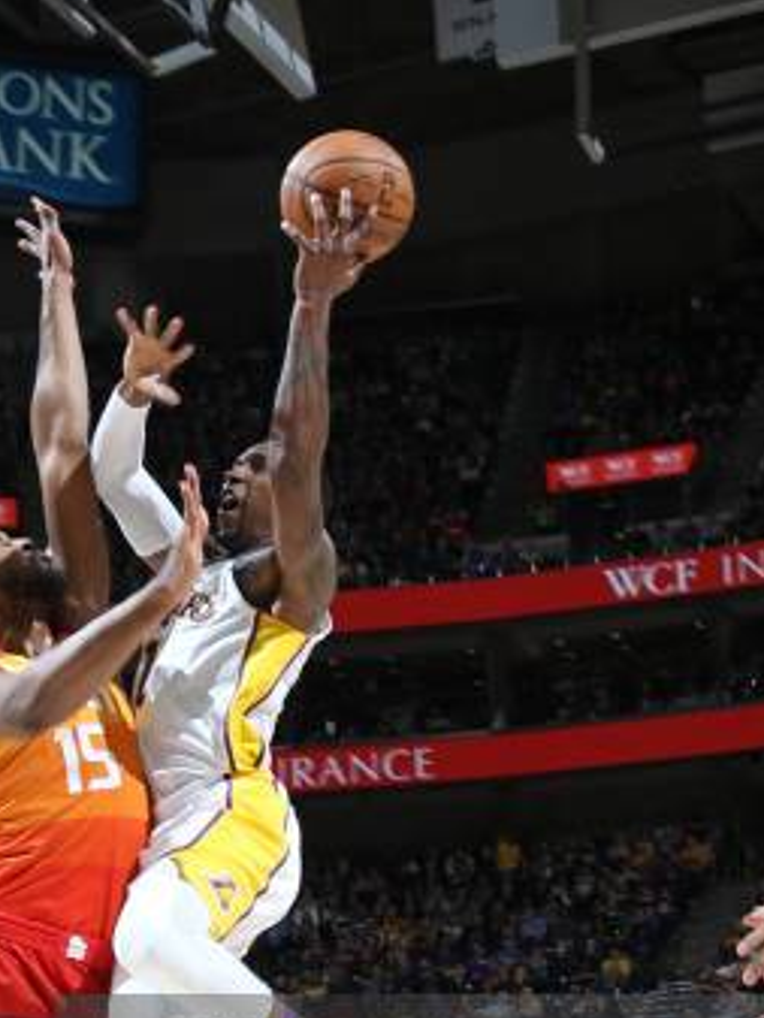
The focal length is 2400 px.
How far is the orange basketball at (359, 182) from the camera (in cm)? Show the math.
Endpoints: (278, 196), (416, 196)
True size ≈ 28.9 cm
Size in pixels = 416 - 278 = 138 px
Depth = focal length · true size / size in pixels = 2400 · 28.9 / 138 = 502.6 cm
